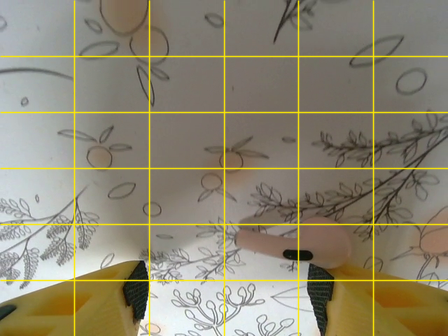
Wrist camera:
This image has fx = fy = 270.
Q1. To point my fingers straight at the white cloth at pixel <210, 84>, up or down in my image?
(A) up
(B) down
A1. A

